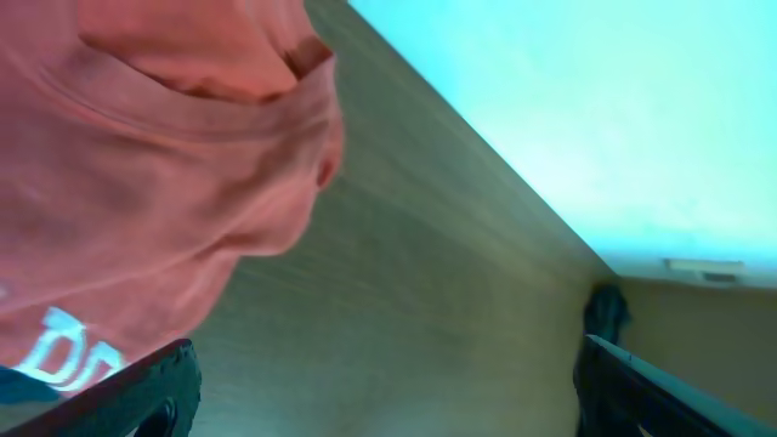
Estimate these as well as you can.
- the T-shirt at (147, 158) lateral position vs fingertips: 0.096 m left.
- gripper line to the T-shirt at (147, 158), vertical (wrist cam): 0.025 m up.
